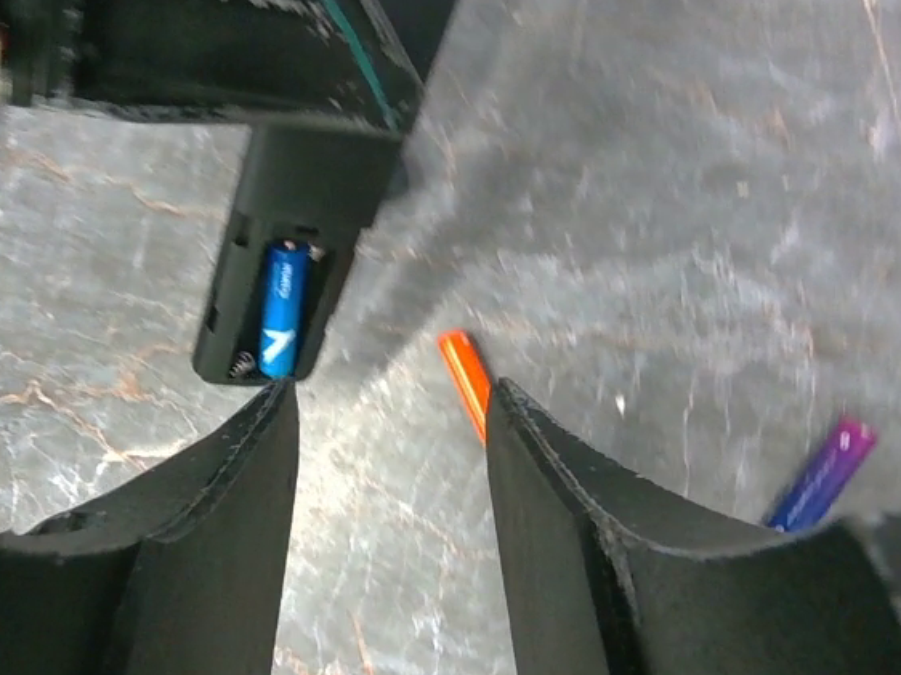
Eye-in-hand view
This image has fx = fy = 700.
Right now, the blue battery near column 286, row 274 is 0.052 m from the gripper tips.
With the gripper as reference, the purple battery near column 853, row 438 sits to the right.
The lateral correction needed for the orange battery near column 456, row 347 is to the right.
For the fingertips to be even with the purple battery near column 853, row 438, the arm must advance 0.010 m.
In the gripper's forward direction, the gap from the tips to the orange battery near column 456, row 347 measures 0.053 m.
